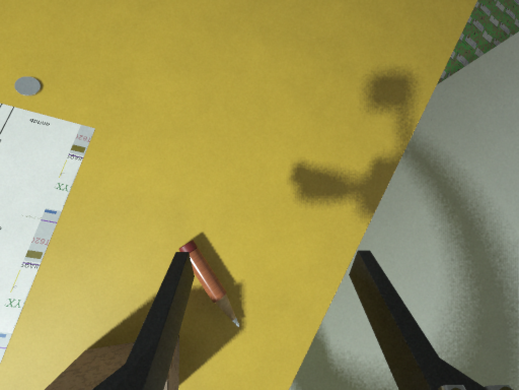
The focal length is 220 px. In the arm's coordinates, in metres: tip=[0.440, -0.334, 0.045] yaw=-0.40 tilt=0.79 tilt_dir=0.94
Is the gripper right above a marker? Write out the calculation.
Marker: pixel (209, 279)
Going straight down, the gripper lands at: (235, 249)
Offset right in the picture ≈ -0.029 m
Offset up in the picture ≈ -0.029 m
Picture right, in the arm's axes = (cos(yaw), sin(yaw)) = (cos(-0.40), sin(-0.40)) = (0.921, -0.389)
Picture up, in the arm's axes = (-sin(yaw), cos(yaw)) = (0.389, 0.921)
Move = offset right · picture right + offset up · picture up = -0.029 · (0.921, -0.389) + (-0.029) · (0.389, 0.921) = (-0.038, -0.015) m
Target = tip + move = (0.440, -0.334) + (-0.038, -0.015) = (0.402, -0.349) m
Distance to move = √((-0.038)² + (-0.015)²) = 0.041 m
Lined up (within 0.02 m)? 0.041 ≥ 0.02, so no
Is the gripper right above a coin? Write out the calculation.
Coin: pixel (27, 85)
Going straight down, the gripper lands at: (235, 249)
Offset right in the picture ≈ -0.223 m
Offset up in the picture ≈ 0.170 m
Picture right, in the arm's axes = (cos(yaw), sin(yaw)) = (cos(-0.40), sin(-0.40)) = (0.921, -0.389)
Picture up, in the arm's axes = (-sin(yaw), cos(yaw)) = (0.389, 0.921)
Move = offset right · picture right + offset up · picture up = -0.223 · (0.921, -0.389) + 0.170 · (0.389, 0.921) = (-0.139, 0.243) m
Target = tip + move = (0.440, -0.334) + (-0.139, 0.243) = (0.301, -0.091) m
Distance to move = √((-0.139)² + 0.243²) = 0.280 m
Lined up (within 0.02 m)? 0.280 ≥ 0.02, so no
